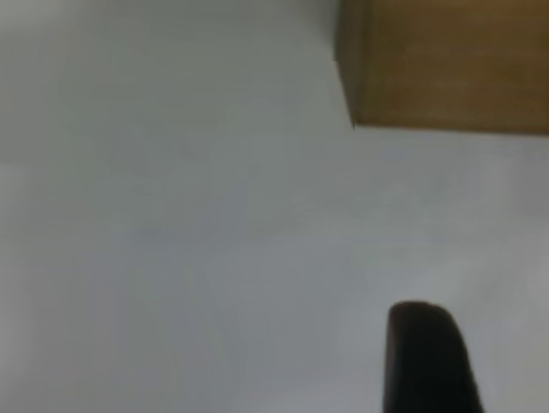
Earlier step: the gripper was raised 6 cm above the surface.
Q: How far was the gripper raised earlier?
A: It was raised 6 cm.
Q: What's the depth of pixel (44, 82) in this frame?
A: 175 mm
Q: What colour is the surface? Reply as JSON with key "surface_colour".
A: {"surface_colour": "grey"}
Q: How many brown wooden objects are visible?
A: Just one
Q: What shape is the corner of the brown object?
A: It is a squared, box-like corner.
